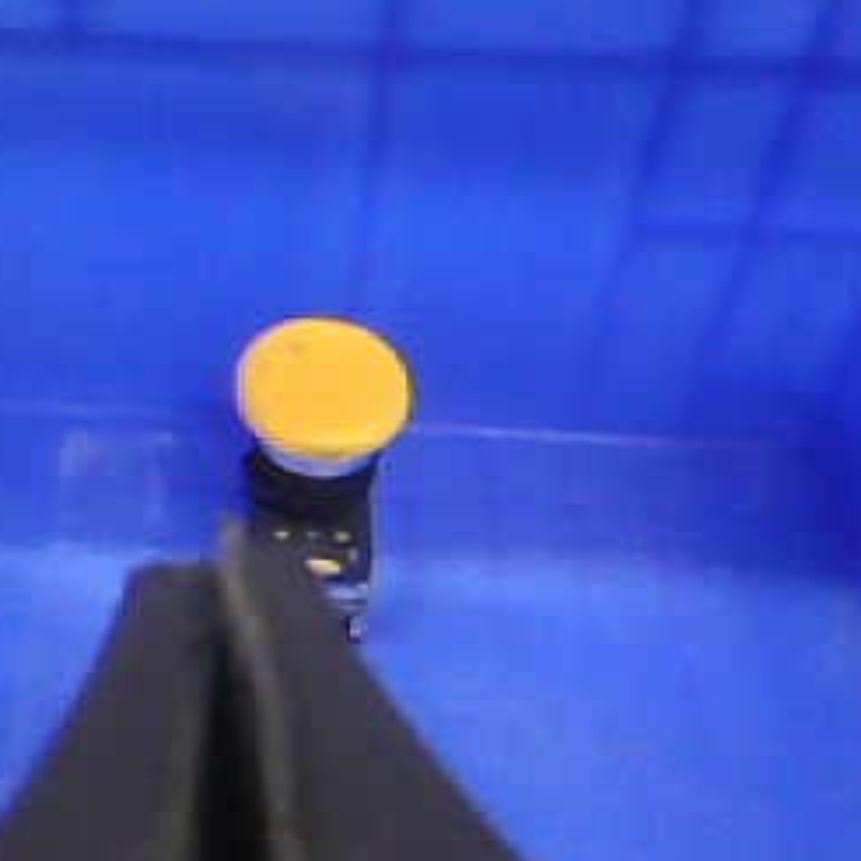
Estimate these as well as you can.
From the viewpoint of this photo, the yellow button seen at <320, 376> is 365 mm away.
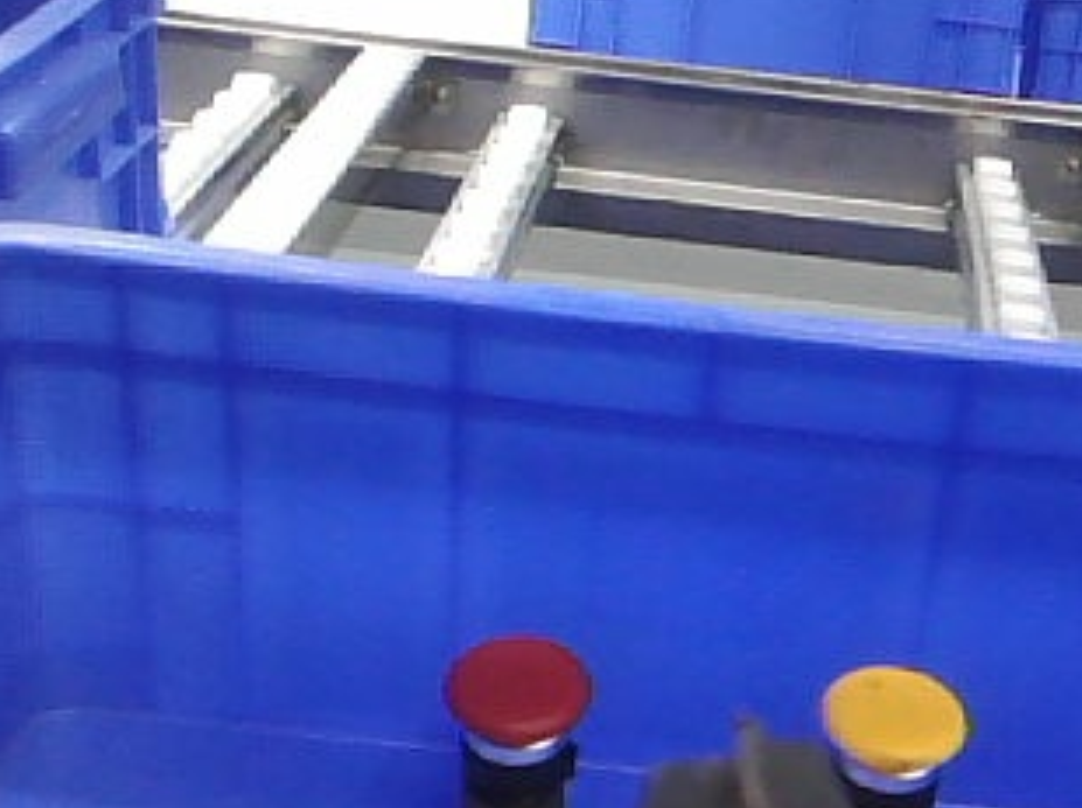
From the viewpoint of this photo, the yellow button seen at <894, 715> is 437 mm away.
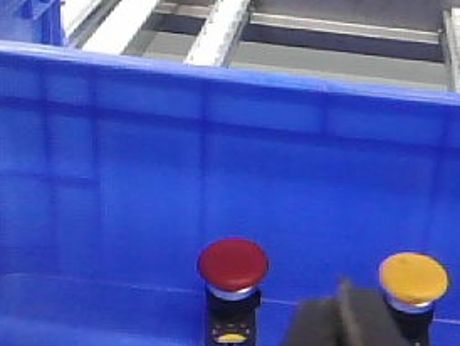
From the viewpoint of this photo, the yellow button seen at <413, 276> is 437 mm away.
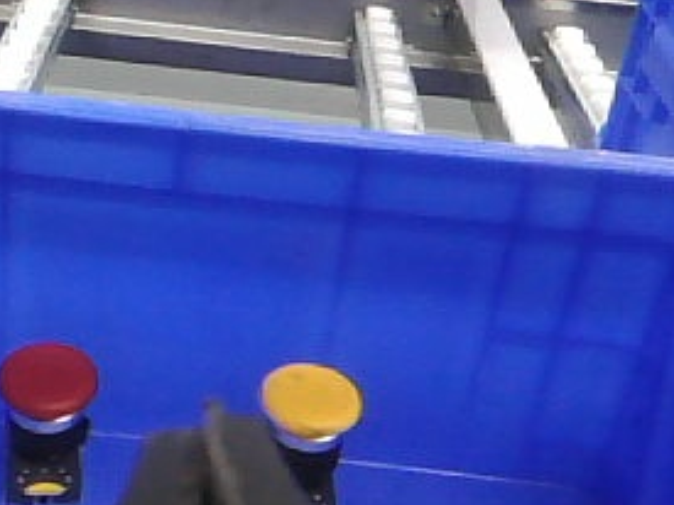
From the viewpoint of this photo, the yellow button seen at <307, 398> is 437 mm away.
